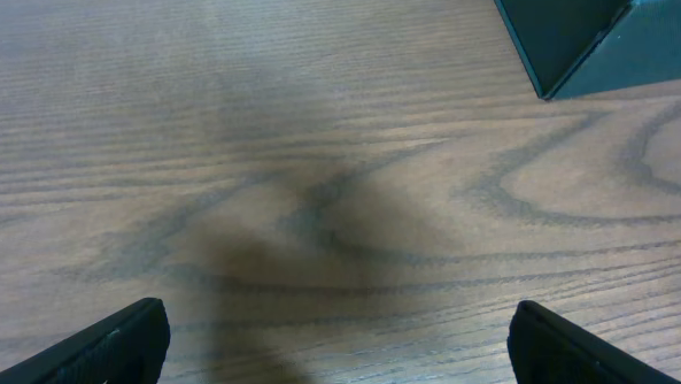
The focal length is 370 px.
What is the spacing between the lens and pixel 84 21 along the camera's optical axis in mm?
255

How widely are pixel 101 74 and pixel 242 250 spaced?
0.155m

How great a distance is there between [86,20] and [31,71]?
0.051 metres

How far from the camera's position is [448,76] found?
250 mm

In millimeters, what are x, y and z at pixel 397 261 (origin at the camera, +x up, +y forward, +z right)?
(-38, 204, 31)

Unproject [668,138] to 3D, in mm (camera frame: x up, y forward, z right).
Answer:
(34, 240, 211)

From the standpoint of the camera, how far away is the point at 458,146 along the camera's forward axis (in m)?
0.231

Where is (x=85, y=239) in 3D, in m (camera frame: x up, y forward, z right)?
(-0.026, 0.201, -0.140)

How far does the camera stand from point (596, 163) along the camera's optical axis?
0.756 ft

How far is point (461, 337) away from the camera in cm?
19.2

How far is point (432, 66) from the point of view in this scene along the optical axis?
253 mm

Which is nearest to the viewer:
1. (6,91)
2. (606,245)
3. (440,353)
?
(440,353)

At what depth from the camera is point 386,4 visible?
10.68 inches

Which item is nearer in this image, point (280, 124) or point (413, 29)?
point (280, 124)

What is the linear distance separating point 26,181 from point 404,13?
266mm

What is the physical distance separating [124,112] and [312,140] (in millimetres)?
120

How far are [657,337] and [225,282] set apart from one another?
0.228 m

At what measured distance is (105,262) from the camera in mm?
198

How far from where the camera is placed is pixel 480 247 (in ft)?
0.685

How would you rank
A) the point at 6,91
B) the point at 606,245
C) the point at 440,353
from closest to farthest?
the point at 440,353 → the point at 606,245 → the point at 6,91

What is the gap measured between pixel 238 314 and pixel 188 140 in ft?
0.353

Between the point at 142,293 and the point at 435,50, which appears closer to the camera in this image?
the point at 142,293

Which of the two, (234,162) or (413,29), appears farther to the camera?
(413,29)
